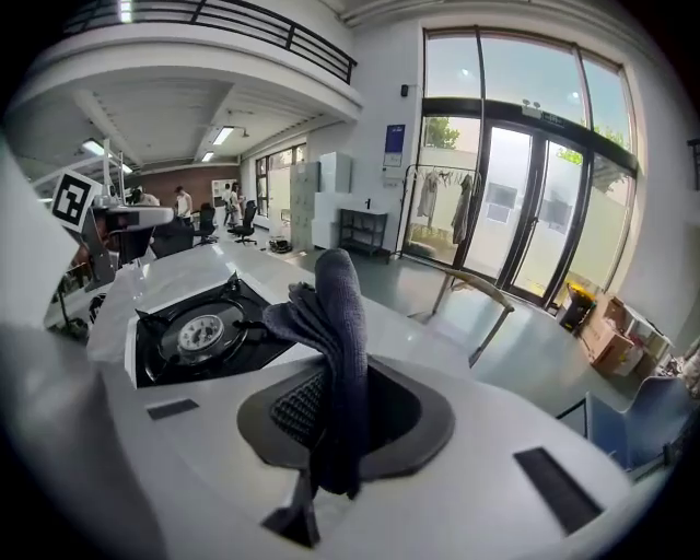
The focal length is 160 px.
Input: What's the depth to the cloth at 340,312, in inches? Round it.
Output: 4 inches or so.
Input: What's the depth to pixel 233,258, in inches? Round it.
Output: 23 inches or so.
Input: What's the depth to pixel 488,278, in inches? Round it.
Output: 82 inches or so.
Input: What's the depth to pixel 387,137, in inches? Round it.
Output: 80 inches or so.
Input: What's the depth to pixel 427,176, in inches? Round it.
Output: 72 inches or so.
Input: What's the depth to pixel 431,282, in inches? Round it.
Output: 82 inches or so.
